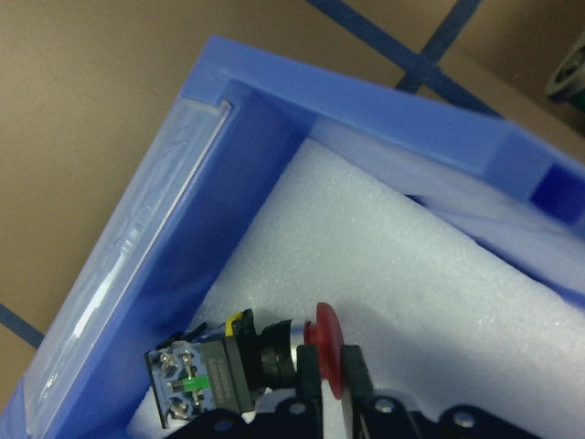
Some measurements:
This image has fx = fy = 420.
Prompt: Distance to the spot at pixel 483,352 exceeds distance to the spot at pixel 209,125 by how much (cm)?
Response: 3.5 centimetres.

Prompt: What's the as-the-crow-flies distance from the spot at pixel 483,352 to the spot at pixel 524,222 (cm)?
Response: 11.7 centimetres.

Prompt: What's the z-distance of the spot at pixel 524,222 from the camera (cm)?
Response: 9.4 centimetres.

